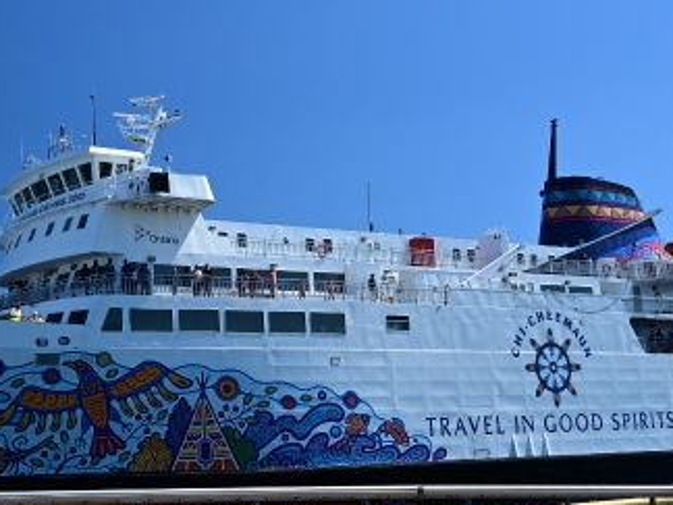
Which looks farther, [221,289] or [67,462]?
[221,289]

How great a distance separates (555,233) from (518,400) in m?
10.6

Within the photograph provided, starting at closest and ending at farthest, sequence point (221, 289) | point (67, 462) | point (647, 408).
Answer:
1. point (67, 462)
2. point (221, 289)
3. point (647, 408)

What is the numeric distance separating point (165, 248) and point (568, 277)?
1359 cm

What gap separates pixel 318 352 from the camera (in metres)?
27.1

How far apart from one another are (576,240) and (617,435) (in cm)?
867

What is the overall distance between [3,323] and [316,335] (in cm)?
801

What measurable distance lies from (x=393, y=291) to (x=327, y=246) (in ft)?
8.93

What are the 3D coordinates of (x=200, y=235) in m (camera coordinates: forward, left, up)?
(29.06, 3.70, 0.44)

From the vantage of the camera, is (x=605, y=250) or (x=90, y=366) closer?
(x=90, y=366)

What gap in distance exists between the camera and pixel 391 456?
27911 millimetres

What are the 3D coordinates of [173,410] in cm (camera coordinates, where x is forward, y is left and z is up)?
(2485, 380, -370)

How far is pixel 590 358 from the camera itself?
33.0 metres

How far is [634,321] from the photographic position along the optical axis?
35108 millimetres

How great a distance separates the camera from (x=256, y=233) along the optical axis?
31041 mm

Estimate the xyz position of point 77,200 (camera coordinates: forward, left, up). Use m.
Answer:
(28.83, 7.07, 1.42)

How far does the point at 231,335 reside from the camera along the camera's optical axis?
25929 millimetres

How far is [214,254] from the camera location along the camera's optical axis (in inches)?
1145

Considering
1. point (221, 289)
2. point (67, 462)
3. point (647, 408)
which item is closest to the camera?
point (67, 462)

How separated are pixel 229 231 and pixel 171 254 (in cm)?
267

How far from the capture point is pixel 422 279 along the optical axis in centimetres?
3235

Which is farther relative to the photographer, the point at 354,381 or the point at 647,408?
the point at 647,408

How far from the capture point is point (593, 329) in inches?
1313
